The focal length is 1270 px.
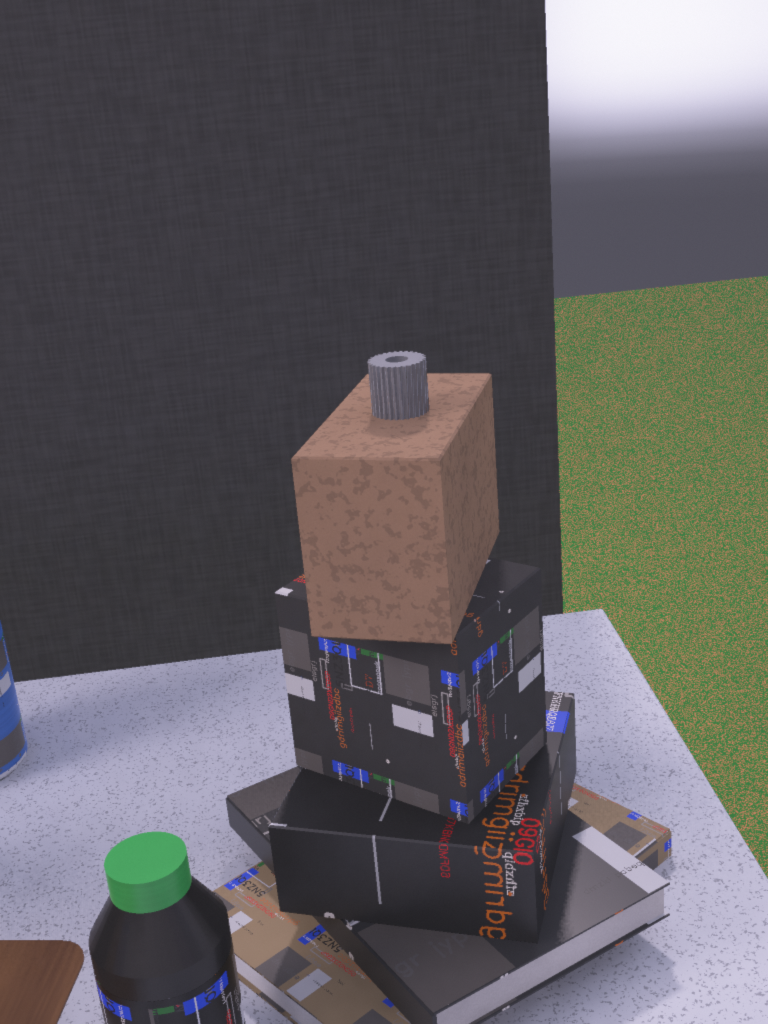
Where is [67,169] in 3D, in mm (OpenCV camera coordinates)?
(-213, -230, 852)

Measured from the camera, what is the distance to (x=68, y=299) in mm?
884

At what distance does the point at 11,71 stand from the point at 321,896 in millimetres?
579

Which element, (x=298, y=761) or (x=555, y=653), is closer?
(x=298, y=761)

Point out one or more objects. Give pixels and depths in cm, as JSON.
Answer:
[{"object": "gear", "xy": [398, 385], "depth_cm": 48.1}]

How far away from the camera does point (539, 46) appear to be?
0.856 m

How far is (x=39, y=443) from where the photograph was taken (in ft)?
3.019

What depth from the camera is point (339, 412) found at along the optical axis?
0.501 metres

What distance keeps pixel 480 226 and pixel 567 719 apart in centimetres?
43.6

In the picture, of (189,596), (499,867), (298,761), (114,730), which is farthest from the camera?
(189,596)

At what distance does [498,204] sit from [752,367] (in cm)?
328.9

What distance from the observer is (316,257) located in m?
0.892

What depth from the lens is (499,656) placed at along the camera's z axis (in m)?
0.510

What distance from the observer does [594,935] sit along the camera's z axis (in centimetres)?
52.2

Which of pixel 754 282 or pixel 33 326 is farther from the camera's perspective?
pixel 754 282

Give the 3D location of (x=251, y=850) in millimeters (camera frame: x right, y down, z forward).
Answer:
(-66, 169, 632)

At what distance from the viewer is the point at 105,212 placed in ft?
2.837

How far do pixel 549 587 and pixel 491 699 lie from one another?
0.509m
